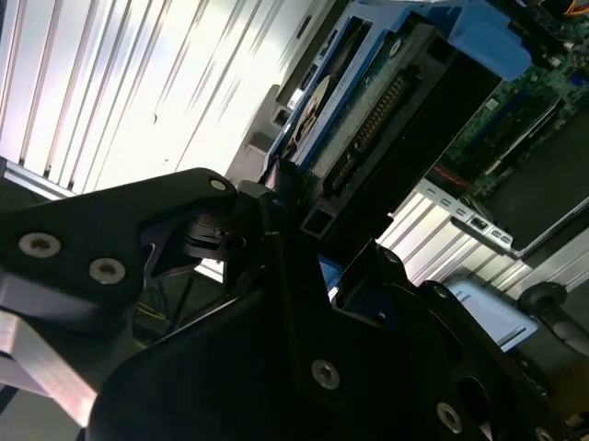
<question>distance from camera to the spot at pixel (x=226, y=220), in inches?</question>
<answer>roughly 4.5 inches</answer>
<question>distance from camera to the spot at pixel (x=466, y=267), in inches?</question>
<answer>roughly 25.7 inches</answer>
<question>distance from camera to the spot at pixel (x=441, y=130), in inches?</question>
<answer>roughly 4.3 inches</answer>
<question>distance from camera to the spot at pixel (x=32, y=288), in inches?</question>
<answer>roughly 2.5 inches</answer>
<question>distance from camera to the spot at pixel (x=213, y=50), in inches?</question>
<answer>roughly 19.0 inches</answer>
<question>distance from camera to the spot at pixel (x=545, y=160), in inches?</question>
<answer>roughly 19.1 inches</answer>
